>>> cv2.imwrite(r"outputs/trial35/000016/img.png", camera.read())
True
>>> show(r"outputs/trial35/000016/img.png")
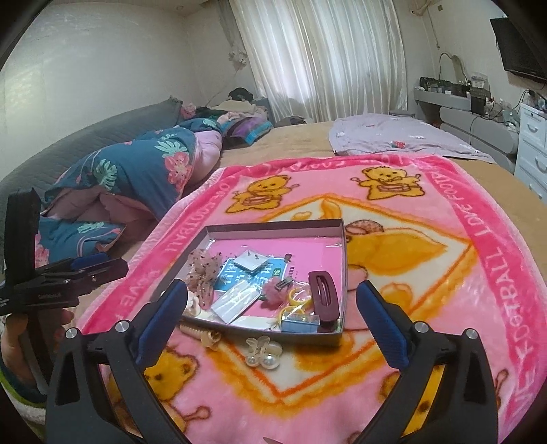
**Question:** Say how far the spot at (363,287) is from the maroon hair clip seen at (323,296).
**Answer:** Approximately 17.1 cm.

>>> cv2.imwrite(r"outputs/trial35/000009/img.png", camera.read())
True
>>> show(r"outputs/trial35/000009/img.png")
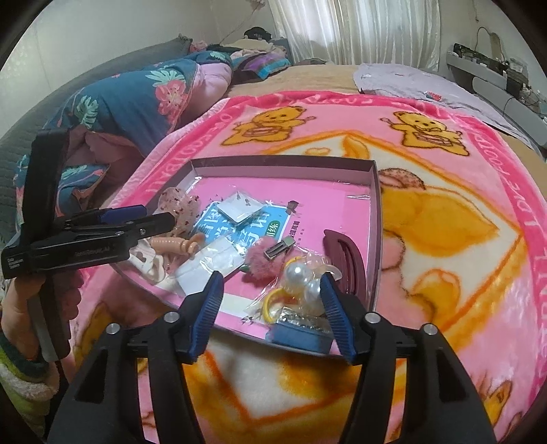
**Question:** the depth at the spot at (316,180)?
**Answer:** Approximately 28.5 cm.

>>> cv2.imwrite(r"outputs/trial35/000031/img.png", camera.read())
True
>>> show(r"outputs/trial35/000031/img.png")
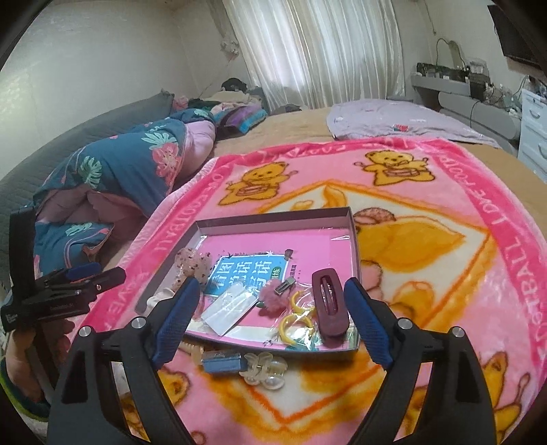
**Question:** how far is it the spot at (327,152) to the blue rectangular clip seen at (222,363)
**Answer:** Approximately 61.2 cm.

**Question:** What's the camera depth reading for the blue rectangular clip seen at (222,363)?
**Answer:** Approximately 17.8 cm.

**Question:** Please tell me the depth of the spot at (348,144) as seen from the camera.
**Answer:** Approximately 60.1 cm.

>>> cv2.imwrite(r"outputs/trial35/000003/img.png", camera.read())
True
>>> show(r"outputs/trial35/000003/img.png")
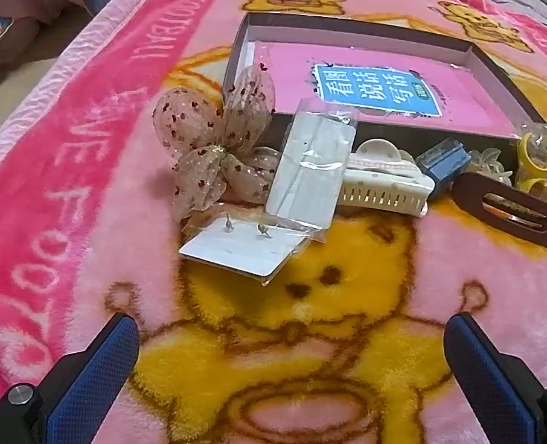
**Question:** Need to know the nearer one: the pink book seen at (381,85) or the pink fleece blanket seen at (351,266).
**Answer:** The pink fleece blanket.

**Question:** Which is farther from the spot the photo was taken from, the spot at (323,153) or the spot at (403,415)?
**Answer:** The spot at (323,153).

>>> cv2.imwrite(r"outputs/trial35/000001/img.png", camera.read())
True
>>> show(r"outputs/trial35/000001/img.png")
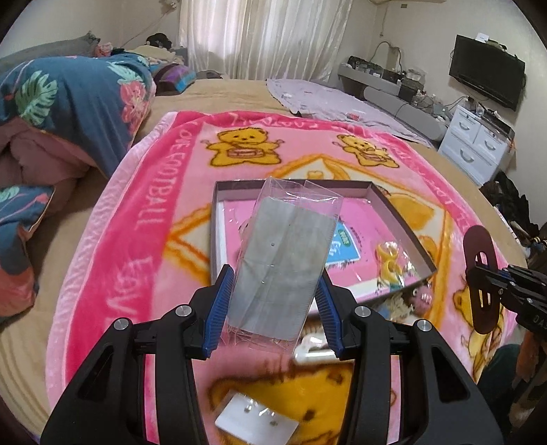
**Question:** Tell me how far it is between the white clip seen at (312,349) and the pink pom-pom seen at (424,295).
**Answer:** Approximately 17.6 cm.

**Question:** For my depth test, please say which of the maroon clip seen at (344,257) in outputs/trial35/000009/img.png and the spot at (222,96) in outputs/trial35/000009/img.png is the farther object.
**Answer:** The spot at (222,96) in outputs/trial35/000009/img.png.

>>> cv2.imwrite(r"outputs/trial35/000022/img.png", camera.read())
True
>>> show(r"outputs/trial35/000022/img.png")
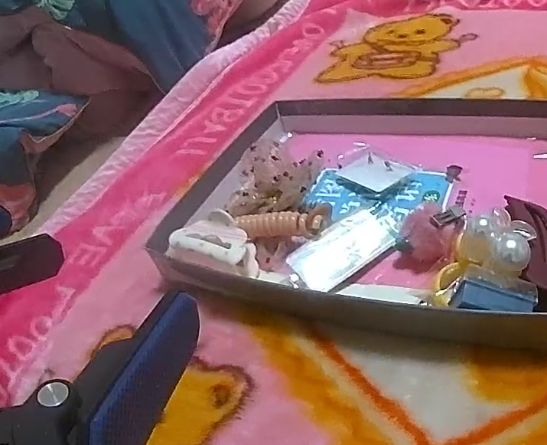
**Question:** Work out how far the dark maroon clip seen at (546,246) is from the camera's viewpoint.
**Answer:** Approximately 25.6 cm.

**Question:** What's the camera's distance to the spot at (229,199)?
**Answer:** Approximately 40.2 cm.

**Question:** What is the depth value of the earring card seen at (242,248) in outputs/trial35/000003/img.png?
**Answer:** Approximately 19.7 cm.

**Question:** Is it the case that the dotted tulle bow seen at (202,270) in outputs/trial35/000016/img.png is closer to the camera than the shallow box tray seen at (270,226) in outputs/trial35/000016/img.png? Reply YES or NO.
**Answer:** YES.

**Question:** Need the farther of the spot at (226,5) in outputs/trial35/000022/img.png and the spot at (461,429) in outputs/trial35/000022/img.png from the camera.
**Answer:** The spot at (226,5) in outputs/trial35/000022/img.png.

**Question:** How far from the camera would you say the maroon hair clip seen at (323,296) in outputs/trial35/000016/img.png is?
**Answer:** Approximately 26.1 cm.

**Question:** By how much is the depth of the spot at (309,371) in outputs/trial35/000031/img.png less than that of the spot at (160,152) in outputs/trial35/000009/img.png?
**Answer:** 29.7 cm.

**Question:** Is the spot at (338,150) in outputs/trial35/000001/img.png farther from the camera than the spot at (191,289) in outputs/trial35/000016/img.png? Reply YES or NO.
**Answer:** YES.

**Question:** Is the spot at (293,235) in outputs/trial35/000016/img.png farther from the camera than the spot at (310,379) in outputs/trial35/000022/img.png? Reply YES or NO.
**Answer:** YES.

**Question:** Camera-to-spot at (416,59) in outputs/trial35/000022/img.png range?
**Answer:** Approximately 55.1 cm.

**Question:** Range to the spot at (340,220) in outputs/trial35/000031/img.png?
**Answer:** Approximately 33.3 cm.

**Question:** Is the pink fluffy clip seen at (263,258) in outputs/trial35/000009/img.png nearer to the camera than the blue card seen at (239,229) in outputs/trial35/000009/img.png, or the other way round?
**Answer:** The pink fluffy clip.

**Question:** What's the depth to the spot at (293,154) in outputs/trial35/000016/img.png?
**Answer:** Approximately 92.0 cm.

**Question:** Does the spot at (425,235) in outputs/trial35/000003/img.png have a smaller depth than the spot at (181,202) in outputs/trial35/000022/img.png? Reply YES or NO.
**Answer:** YES.

